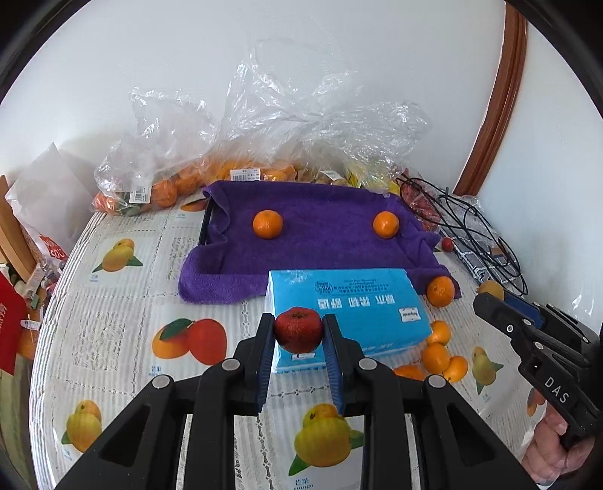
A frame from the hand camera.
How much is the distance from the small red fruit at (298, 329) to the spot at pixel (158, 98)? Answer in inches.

12.5 in.

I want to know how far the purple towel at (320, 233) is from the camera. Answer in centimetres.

34.8 cm.

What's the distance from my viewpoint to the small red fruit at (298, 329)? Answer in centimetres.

10.6 cm.

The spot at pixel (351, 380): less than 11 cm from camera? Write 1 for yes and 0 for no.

1

